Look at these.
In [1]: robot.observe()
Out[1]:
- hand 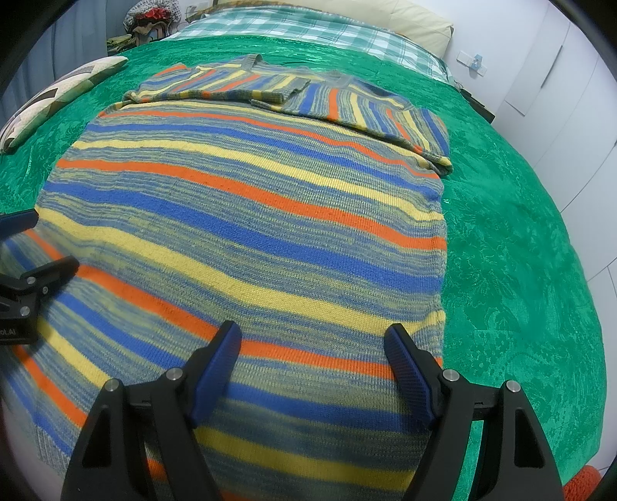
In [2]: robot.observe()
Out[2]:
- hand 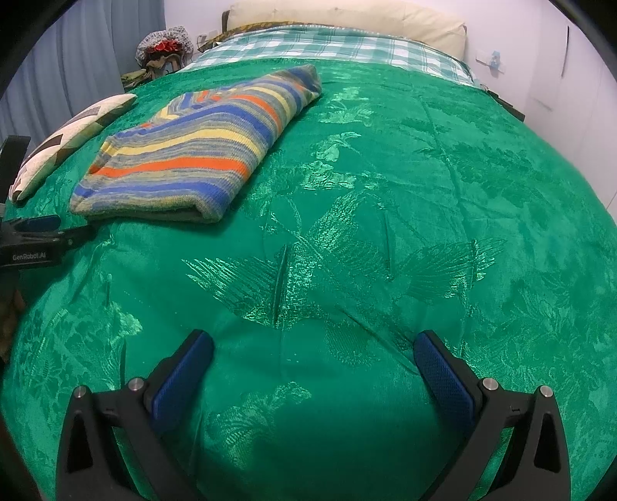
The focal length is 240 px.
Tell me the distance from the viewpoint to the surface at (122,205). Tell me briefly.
The depth of the surface at (122,205) is 4.7 in.
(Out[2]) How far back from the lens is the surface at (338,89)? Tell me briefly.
The depth at the surface at (338,89) is 10.8 in.
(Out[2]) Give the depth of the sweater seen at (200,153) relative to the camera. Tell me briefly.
The sweater seen at (200,153) sits 5.3 in from the camera.
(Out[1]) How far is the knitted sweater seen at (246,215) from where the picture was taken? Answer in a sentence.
The distance from the camera to the knitted sweater seen at (246,215) is 3.7 in.
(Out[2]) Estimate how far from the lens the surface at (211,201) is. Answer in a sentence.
The distance between the lens and the surface at (211,201) is 4.5 in.
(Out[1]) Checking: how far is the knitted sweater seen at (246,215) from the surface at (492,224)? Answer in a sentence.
As the crow flies, the knitted sweater seen at (246,215) to the surface at (492,224) is 8.1 in.
